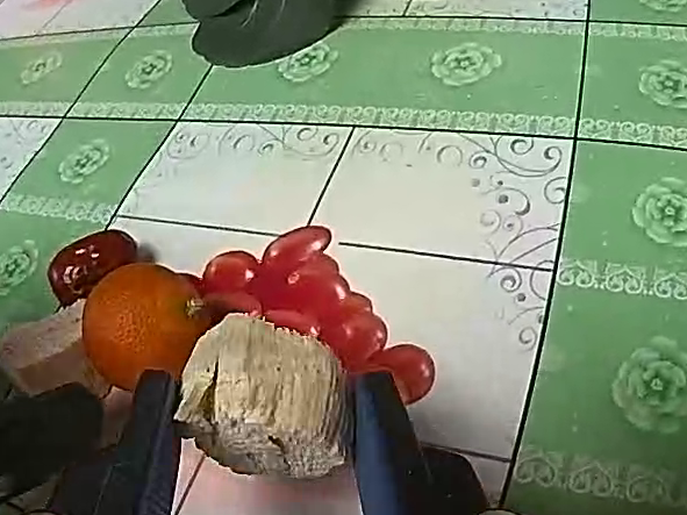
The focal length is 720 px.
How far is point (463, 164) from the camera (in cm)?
19.7
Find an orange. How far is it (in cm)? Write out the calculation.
Location: (145, 317)
Opposite edges: (107, 378), (174, 272)
Size in the image = √((174 − 107)² + (378 − 272)²) = 125 px
True size ≈ 3.0 cm
Distance = focal length × true size / size in the image = 720 × 3.0 / 125 = 17.3 cm
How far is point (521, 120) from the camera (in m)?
0.201
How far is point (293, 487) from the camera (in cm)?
14.9
